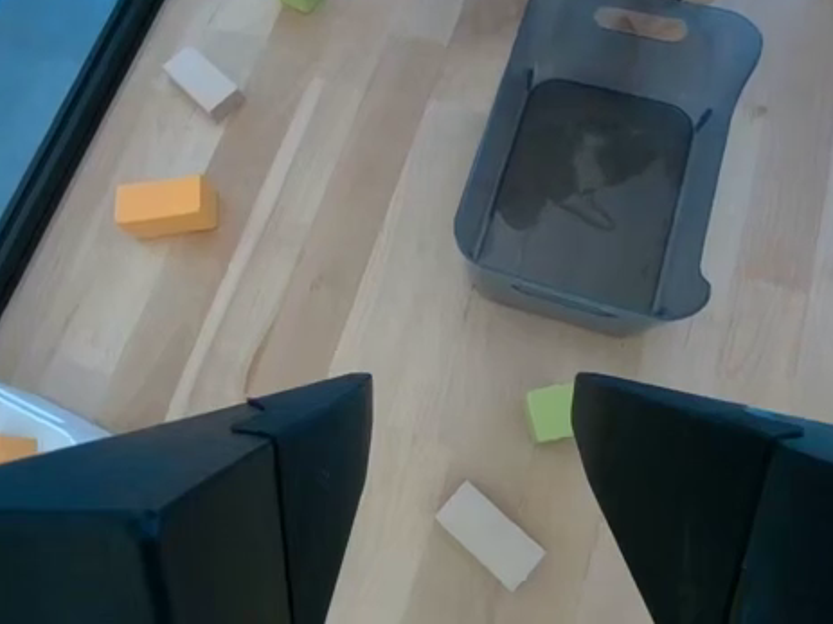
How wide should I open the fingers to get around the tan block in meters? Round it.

Roughly 0.03 meters.

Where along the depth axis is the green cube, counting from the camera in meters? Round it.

Roughly 0.34 meters.

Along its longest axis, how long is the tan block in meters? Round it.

Roughly 0.06 meters.

